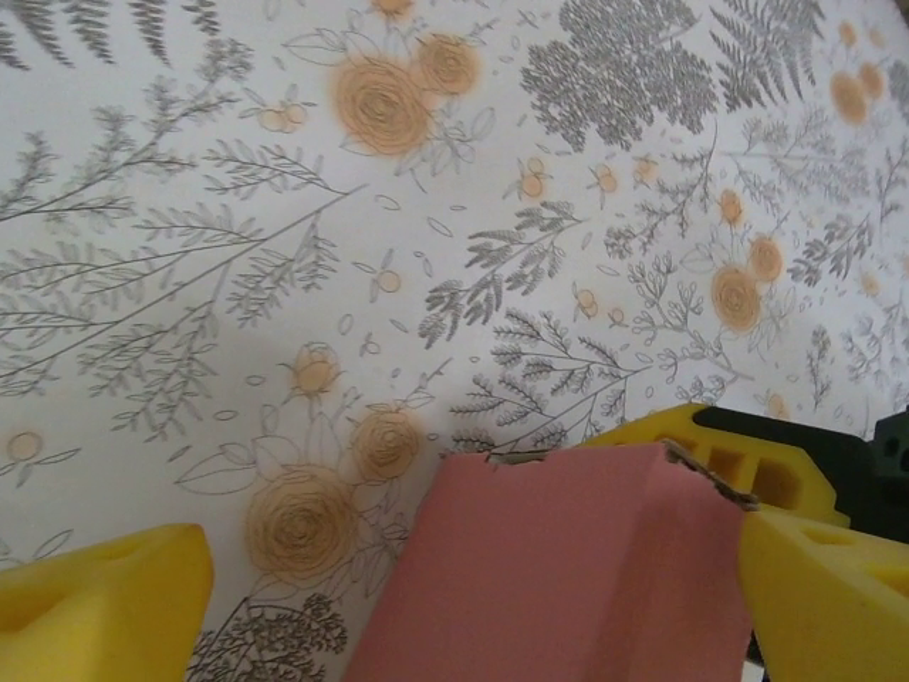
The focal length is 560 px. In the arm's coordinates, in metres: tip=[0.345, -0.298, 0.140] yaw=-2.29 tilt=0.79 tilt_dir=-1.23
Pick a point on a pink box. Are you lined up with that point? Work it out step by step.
Pink box: pixel (583, 564)
Going straight down, the gripper lands at: (322, 502)
Error right in the picture ≈ 0.032 m
Error up in the picture ≈ -0.008 m
Picture right, in the arm's axes = (cos(yaw), sin(yaw)) = (cos(-2.29), sin(-2.29)) = (-0.659, -0.752)
Picture up, in the arm's axes = (-sin(yaw), cos(yaw)) = (0.752, -0.659)
Move = error right × picture right + error up × picture up = 0.032 × (-0.659, -0.752) + (-0.008) × (0.752, -0.659) = (-0.027, -0.019) m
Goal = tip + move = (0.345, -0.298) + (-0.027, -0.019) = (0.318, -0.317) m
Length of the move = √((-0.027)² + (-0.019)²) = 0.033 m
Lined up (within 0.02 m)? 0.033 ≥ 0.02, so no
